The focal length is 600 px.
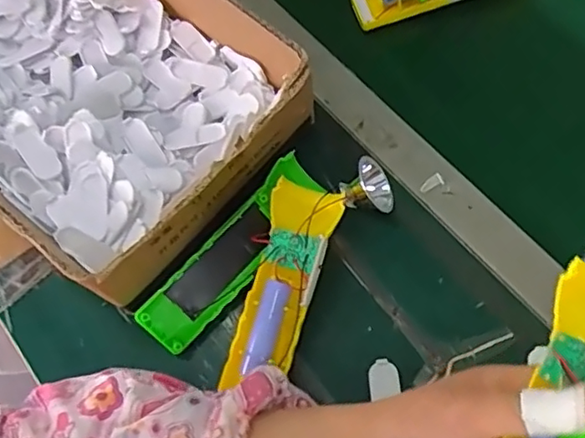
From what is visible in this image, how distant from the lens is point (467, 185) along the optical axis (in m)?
0.453

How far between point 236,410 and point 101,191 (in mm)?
187

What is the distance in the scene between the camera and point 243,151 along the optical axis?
1.311 feet

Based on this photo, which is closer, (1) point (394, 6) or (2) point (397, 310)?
(2) point (397, 310)

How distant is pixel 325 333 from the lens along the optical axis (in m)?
0.416

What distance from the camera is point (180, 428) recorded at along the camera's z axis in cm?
34.0

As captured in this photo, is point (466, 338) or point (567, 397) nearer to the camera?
point (567, 397)

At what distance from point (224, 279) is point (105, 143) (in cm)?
13.2

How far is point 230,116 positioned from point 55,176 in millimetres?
131

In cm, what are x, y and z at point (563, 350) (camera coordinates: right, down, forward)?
(13.5, 6.5, 29.3)

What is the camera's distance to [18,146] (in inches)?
17.29

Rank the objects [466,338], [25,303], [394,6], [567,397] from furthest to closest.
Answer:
[394,6]
[25,303]
[466,338]
[567,397]

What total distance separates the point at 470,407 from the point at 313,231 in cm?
16.8

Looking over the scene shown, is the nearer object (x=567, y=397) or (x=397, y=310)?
(x=567, y=397)

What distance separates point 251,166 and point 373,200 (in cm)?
9.3

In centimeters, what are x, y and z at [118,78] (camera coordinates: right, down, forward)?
(-13.7, -11.0, 47.9)

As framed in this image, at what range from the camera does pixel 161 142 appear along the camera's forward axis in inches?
17.60

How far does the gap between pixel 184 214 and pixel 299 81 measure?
0.115 metres

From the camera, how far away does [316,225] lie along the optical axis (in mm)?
412

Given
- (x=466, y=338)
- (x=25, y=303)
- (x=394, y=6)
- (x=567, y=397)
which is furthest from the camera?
(x=394, y=6)

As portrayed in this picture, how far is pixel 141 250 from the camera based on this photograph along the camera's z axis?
379mm

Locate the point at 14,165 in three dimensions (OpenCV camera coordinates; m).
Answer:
(-0.202, -0.039, 0.447)

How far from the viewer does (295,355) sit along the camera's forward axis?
0.408 metres
